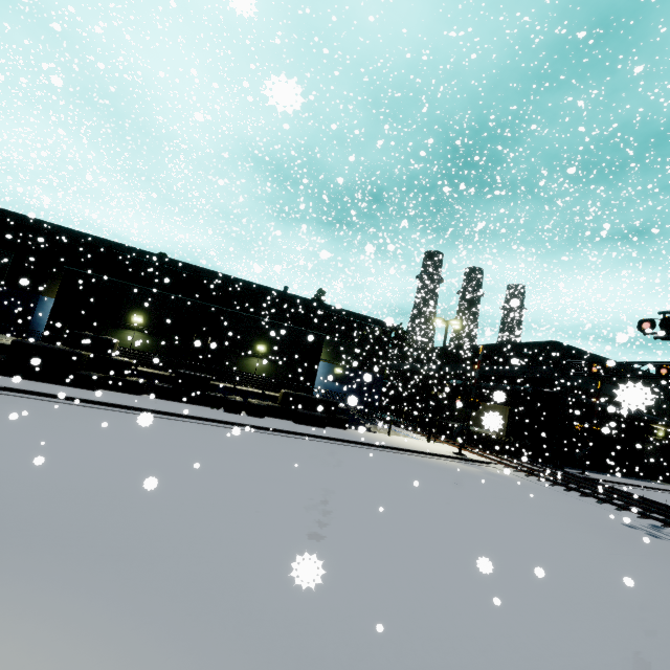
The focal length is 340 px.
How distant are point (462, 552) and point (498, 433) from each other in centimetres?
2366

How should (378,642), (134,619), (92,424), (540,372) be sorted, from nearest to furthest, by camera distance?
1. (134,619)
2. (378,642)
3. (92,424)
4. (540,372)

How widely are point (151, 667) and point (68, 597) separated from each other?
152 centimetres

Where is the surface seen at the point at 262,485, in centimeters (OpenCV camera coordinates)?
(-203, 420, 937)

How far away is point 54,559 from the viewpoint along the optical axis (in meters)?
4.62

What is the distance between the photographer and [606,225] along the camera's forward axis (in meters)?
10.4

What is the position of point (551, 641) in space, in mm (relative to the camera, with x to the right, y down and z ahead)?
(3312, 4692, 5133)

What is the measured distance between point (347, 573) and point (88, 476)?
6.07m

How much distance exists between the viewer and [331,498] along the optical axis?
9.45 meters

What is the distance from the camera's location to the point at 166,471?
29.1ft

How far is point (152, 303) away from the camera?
21875mm

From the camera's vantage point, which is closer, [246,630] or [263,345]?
[246,630]

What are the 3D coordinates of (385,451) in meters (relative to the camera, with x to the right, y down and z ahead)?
(2.94, 6.76, 19.39)

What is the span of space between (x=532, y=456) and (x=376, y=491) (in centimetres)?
2559

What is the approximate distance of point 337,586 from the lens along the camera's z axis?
17.6 ft

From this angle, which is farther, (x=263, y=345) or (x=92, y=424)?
(x=263, y=345)

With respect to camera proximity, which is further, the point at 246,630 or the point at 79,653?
the point at 246,630

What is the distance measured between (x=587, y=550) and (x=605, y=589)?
285cm

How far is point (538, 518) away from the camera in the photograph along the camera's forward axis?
12.0 m

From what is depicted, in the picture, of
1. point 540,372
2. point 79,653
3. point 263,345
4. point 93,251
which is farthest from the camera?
point 540,372

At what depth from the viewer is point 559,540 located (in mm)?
10031

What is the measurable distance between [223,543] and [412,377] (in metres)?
46.7

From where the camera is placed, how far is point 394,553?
6957 mm
